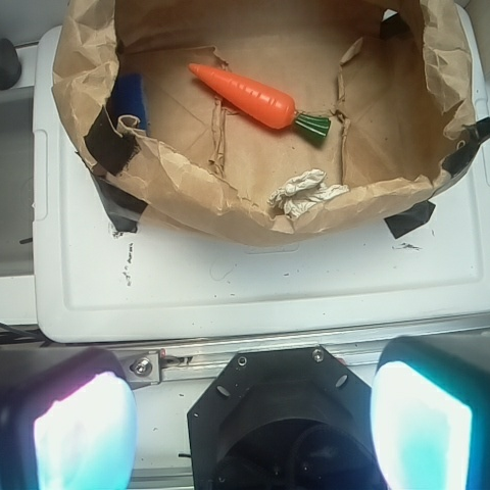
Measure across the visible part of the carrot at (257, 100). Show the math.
Actual size ≈ 13.3 cm
Endpoints: (188, 65), (325, 134)
Size in pixels = √((325 - 188)² + (134 - 65)²) = 153 px
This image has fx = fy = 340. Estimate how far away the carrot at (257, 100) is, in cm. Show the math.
Depth = focal length × actual size / size in pixels = 340 × 13.3 / 153 = 29.6 cm
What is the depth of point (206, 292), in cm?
28.4
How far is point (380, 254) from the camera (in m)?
0.283
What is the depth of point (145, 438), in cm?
27.9
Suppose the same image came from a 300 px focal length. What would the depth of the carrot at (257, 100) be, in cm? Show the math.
Depth = focal length × actual size / size in pixels = 300 × 13.3 / 153 = 26.1 cm
